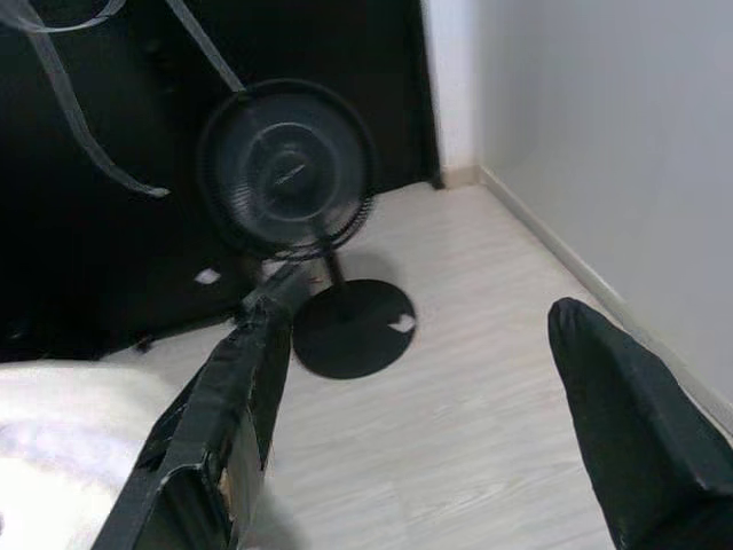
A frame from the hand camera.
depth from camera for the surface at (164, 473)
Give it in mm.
Around 63 mm.
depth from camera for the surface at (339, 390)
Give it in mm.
Around 1048 mm.
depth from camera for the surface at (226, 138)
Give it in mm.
Around 831 mm.
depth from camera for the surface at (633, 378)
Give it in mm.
Around 75 mm.
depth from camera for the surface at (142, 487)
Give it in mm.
Around 62 mm.
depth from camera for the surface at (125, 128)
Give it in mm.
Around 896 mm.
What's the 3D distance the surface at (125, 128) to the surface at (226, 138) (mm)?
Straight line: 227 mm.
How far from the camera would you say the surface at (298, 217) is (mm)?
Somewhere near 887 mm.
